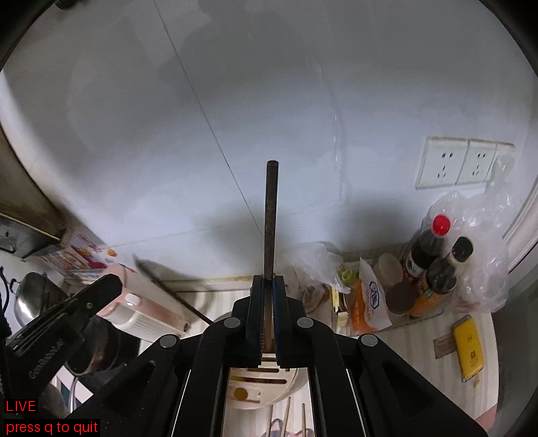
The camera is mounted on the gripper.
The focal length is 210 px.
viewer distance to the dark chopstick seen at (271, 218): 113 mm
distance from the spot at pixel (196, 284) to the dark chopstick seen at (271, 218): 472 mm
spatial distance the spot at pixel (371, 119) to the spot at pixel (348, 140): 38 mm
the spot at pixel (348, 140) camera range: 214 mm
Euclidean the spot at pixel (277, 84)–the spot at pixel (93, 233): 485 mm
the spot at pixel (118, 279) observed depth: 130 mm
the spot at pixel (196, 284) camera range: 514 mm
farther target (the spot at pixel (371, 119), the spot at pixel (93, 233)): the spot at pixel (93, 233)
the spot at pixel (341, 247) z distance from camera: 385 mm
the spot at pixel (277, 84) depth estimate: 167 mm
